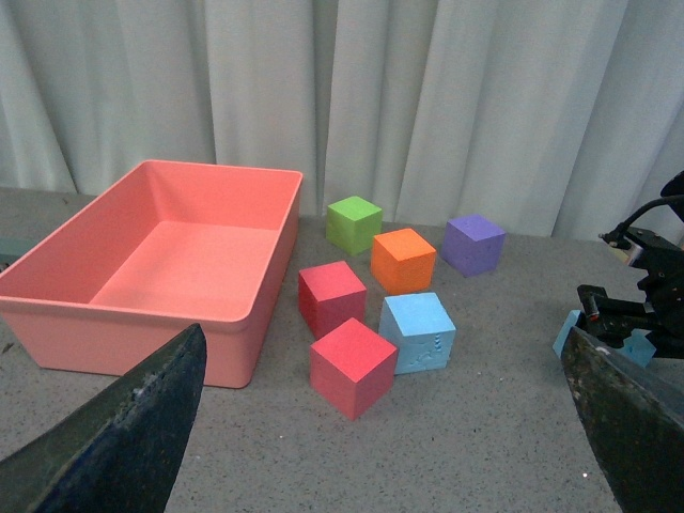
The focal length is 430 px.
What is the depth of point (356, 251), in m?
0.639
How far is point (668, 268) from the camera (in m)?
0.360
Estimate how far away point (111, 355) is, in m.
0.404
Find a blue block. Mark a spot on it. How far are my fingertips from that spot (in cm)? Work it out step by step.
Where the fingertips would meet: pixel (378, 352), depth ≈ 10.2 cm
Blue block: pixel (417, 325), depth ≈ 43.1 cm
Forward = object depth - fingertip depth = 43.1 - 10.2 = 32.9 cm
Right of the fingertips ≈ 6.8 cm
Down from the fingertips ≈ 4.2 cm
Total distance = √(forward² + right² + down²) = √(32.9² + 6.8² + 4.2²) = 33.9 cm
